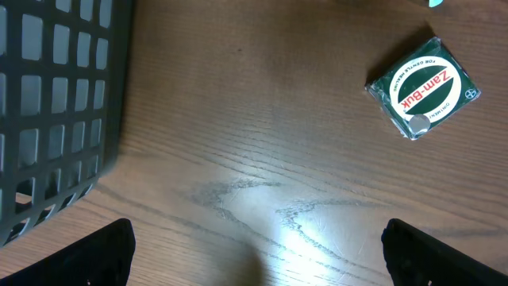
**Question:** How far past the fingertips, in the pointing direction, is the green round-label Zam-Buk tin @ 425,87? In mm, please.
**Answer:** 143

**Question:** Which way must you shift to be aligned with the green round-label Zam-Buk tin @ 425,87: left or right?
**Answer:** right

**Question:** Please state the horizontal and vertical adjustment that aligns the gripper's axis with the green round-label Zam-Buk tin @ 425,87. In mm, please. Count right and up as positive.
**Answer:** (143, 20)

